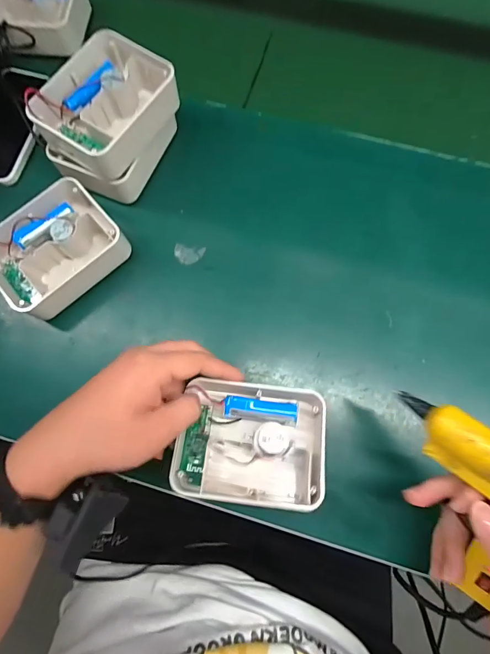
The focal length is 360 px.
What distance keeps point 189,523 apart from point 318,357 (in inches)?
12.44

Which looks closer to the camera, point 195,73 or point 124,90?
point 124,90

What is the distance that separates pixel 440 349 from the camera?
37.4 cm

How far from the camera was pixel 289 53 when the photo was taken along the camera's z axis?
0.551 m

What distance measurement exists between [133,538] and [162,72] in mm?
537

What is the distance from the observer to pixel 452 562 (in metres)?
0.272

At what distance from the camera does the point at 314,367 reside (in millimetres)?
370

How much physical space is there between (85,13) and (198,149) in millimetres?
253

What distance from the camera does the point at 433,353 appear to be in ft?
1.220

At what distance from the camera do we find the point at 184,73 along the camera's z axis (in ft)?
1.701

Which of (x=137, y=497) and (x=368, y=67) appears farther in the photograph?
(x=368, y=67)

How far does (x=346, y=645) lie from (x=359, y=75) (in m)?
0.740

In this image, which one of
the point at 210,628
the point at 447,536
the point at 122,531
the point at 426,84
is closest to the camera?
the point at 447,536

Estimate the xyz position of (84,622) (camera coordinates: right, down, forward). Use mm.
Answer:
(-176, 325, 393)

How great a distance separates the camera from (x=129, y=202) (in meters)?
0.405

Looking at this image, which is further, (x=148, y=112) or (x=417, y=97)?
(x=417, y=97)

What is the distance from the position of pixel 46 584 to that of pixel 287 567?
32.1 cm

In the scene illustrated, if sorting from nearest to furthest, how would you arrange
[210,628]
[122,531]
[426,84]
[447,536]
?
[447,536] → [210,628] → [122,531] → [426,84]

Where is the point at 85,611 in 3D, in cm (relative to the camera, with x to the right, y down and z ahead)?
(-17.8, 31.7, 40.0)

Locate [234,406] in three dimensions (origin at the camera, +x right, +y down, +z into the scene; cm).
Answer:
(-0.9, 7.3, 32.9)

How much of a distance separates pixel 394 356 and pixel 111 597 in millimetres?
405

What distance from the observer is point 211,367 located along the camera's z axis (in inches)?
12.06

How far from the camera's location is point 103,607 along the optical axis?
392mm
